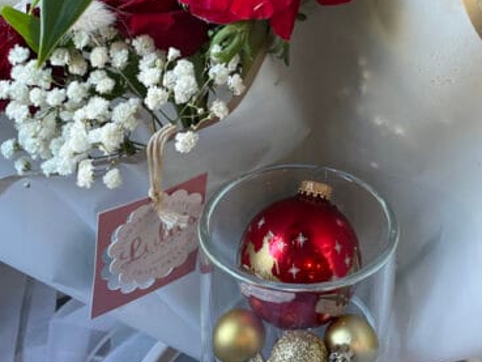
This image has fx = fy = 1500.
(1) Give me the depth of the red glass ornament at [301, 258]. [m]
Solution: Approx. 0.727 m.
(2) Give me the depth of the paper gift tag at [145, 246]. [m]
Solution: Approx. 0.720 m.
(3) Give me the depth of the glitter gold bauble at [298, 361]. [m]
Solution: Approx. 0.737 m.
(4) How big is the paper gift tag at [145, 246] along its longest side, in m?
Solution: Approx. 0.087 m.
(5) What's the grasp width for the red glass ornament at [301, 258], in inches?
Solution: Approx. 2.3 in.
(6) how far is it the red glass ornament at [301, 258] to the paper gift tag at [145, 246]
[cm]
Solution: Approx. 7.5 cm.
